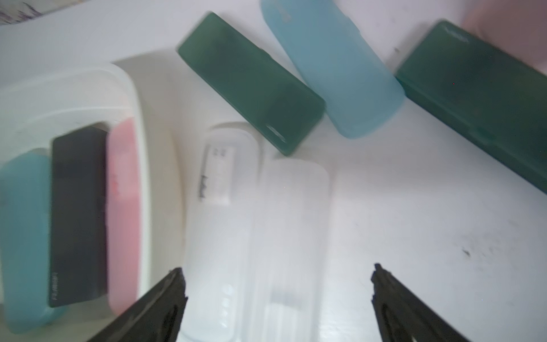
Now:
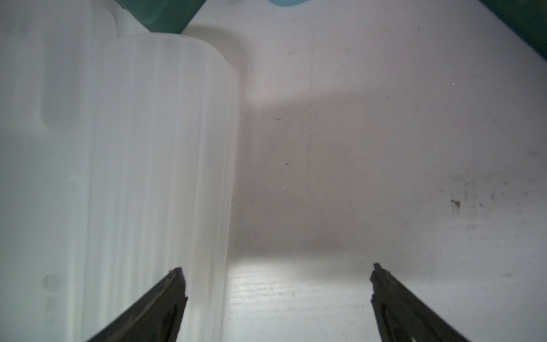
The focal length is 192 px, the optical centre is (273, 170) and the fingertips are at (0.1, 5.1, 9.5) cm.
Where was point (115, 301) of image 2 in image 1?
[261, 308]
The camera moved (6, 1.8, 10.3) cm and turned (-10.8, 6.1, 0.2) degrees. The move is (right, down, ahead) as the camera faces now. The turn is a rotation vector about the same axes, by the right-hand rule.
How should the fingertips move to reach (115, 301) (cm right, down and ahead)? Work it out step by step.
Match in image 1: (261, 308)
Lens distortion: small
Corrected for the turn = (261, 308) rotated by (10.8, -6.1, -0.2) degrees = (243, 260)
Disparity in x = 243 − 115 = 128 px
Pixels from centre = 243 − 273 = -30 px
Depth = (focal length × move right − pixels from centre × move ahead) ÷ disparity = (192 × 6 − (-30) × 10.3) ÷ 128 = (1152 − (-309)) ÷ 128 = 1461 ÷ 128 = 11.4 cm
Right of the camera ≈ -9.4 cm
Down from the camera ≈ 7.3 cm
Offset = (right, down, depth) − fingertips = (-9.4, 7.3, 11.4) − (0.1, 5.1, 9.5) = (-9.5, 2.2, 1.9) cm
Would closing now pinch that exact spot? no
